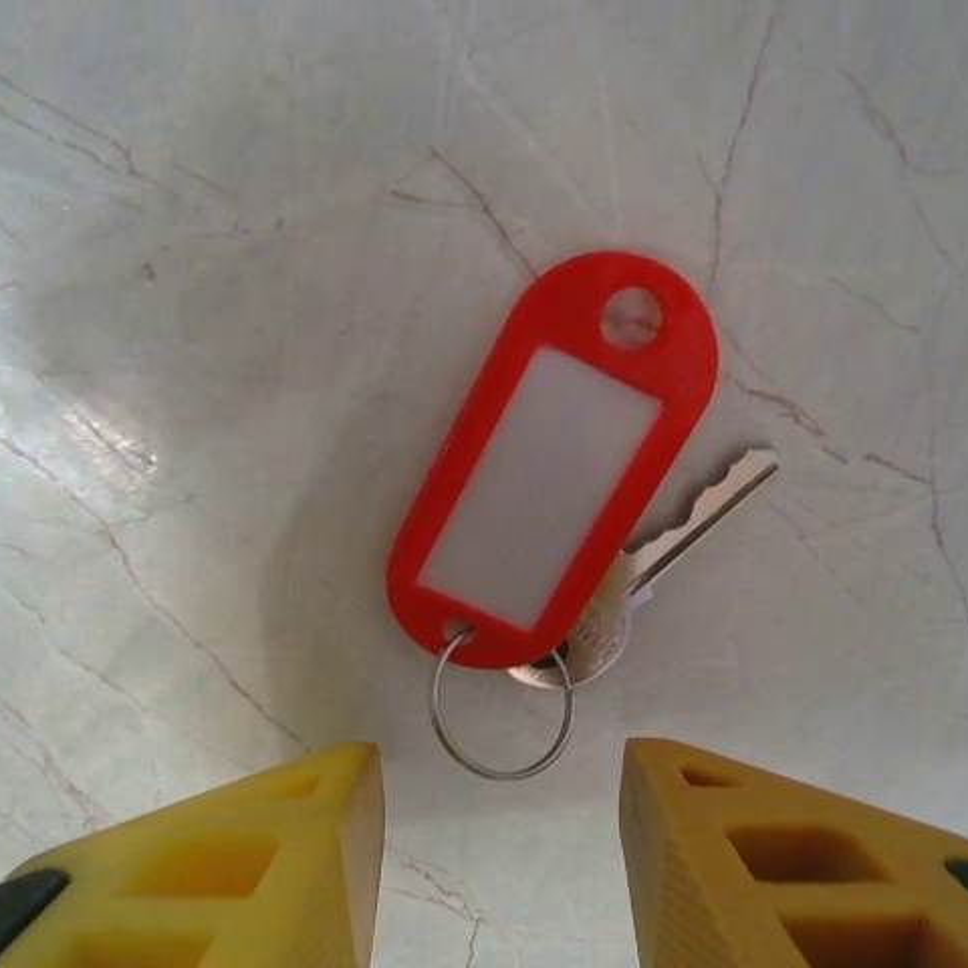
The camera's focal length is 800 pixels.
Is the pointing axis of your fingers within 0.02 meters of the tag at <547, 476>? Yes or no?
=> no
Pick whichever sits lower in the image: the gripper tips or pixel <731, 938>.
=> pixel <731, 938>
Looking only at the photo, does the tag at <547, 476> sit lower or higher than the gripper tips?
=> higher
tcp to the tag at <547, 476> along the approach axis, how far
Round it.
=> about 0.01 meters
